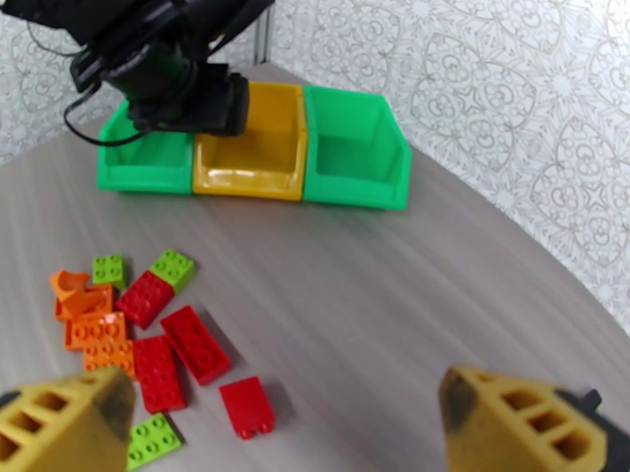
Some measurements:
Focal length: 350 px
Say the move that gets the fingers lined up with the flat red brick located at (245, 406). (Unit: cm) Count right and down as positive.

(-3.6, 14.2)

Please estimate how far the flat red brick located at (245, 406) lies ahead of the gripper tips along its pointing axis. (Unit: cm)

8.3

